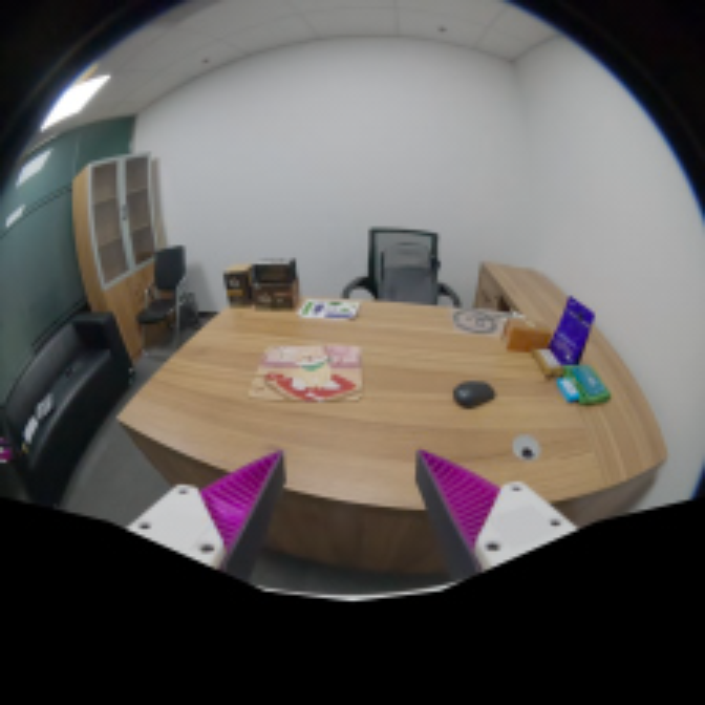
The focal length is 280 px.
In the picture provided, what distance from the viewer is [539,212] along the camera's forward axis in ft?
4.529

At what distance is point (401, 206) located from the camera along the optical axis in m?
1.738

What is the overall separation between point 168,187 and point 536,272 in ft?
10.162

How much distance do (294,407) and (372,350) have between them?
27.6 cm

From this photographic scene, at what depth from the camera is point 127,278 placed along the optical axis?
5.322ft

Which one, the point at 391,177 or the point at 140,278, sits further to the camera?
the point at 140,278

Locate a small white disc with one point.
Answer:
(527, 451)

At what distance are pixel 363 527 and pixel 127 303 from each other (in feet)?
7.818

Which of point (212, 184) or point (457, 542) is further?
point (212, 184)

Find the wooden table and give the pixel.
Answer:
(347, 426)

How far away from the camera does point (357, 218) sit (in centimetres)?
184.5

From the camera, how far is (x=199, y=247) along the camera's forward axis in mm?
2118

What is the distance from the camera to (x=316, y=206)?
182.8 cm

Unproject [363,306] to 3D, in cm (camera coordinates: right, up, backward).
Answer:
(3.7, 15.6, -96.3)

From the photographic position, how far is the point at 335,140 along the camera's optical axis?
150.6cm

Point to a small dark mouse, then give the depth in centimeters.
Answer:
(473,394), 54.8 centimeters

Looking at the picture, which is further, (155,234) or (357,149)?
(155,234)

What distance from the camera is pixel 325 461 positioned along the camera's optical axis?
0.462m

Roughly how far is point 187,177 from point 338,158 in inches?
54.10

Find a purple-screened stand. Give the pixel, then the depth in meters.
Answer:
(571, 328), 0.627 meters

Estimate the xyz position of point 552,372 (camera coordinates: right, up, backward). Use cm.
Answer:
(55.1, -6.0, -61.2)
